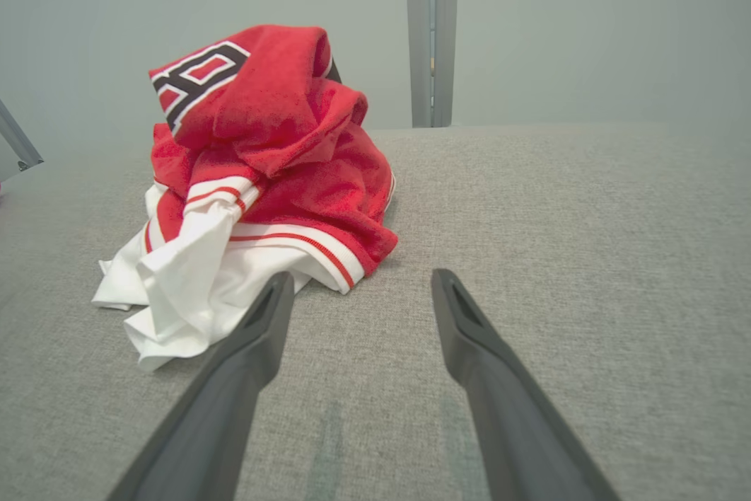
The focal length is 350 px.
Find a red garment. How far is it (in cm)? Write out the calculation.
Pixel: (269, 149)
Opposite edges: (271, 237), (275, 26)
Span in pixels = sqrt((275 - 271)^2 + (237 - 26)^2) = 211 px
Real span: about 10.7 cm
Distance from the camera = focal length * real span / span in pixels = 350 * 10.7 / 211 = 17.7 cm
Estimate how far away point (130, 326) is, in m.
0.16
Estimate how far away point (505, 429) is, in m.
0.06
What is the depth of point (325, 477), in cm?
12.8
